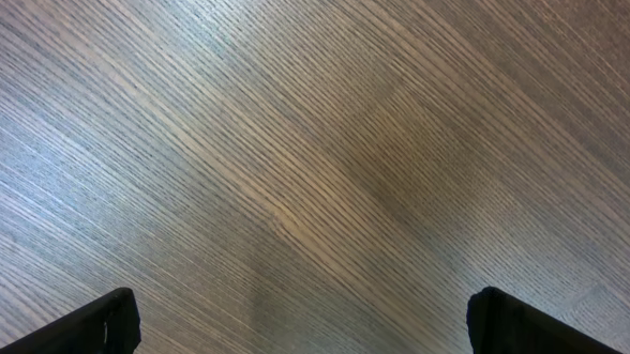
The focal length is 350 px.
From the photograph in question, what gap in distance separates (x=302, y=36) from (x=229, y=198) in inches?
3.47

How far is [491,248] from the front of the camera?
191 millimetres

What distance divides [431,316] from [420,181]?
8.2 centimetres

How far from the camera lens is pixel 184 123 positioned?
0.567 feet

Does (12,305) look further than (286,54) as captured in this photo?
Yes

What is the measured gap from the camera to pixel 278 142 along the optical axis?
176mm

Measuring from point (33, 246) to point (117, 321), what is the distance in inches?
5.78

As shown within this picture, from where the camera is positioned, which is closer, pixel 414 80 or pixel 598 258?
pixel 414 80

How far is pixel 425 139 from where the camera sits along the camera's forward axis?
17.7cm

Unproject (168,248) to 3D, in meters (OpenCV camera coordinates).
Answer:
(-0.080, 0.039, 0.188)

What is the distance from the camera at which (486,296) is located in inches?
3.58

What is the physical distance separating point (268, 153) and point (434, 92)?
0.087m

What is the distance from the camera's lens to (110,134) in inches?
6.81

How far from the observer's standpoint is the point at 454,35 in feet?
0.544

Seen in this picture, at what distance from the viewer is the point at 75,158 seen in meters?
0.175

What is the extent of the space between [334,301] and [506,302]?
0.126 m

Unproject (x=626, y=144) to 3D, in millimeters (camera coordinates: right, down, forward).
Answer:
(160, -17, 179)

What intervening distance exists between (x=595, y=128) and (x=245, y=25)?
0.595 ft

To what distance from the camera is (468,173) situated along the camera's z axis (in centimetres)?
18.1

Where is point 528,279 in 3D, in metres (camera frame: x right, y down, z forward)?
(0.121, 0.058, 0.196)

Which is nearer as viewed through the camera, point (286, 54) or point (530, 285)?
point (286, 54)
